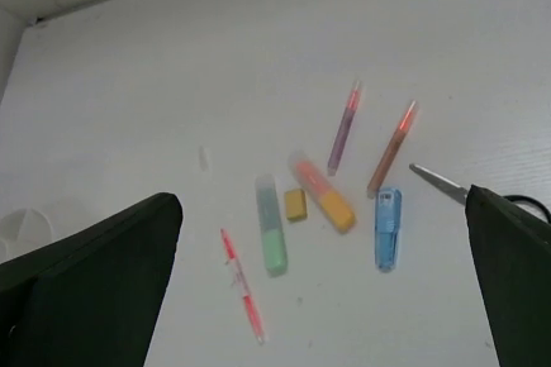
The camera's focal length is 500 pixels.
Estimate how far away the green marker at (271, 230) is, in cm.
60.9
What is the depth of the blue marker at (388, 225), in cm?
51.2
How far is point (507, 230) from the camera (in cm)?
11.4
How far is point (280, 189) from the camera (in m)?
0.604
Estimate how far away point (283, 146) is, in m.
0.626
